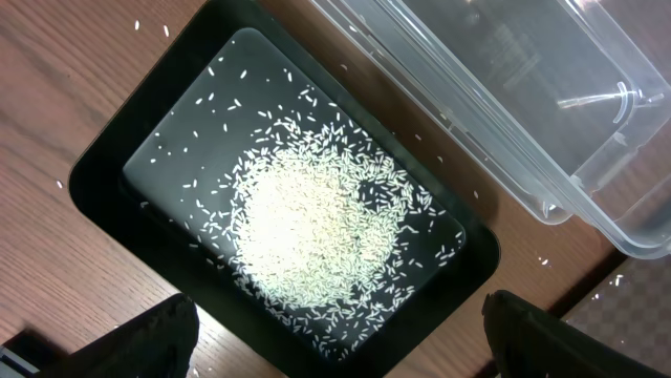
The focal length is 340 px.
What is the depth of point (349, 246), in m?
0.28
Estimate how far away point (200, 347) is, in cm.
30.2
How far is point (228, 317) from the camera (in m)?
0.27
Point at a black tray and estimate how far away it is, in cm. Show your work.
Position in the image: (106, 198)
Edges: (143, 82), (415, 345)
Size in pixels = sqrt((415 - 143)**2 + (345 - 82)**2) = 378 px
True size ~ 27.9 cm
Depth = focal length * true size / size in pixels = 340 * 27.9 / 378 = 25.1 cm
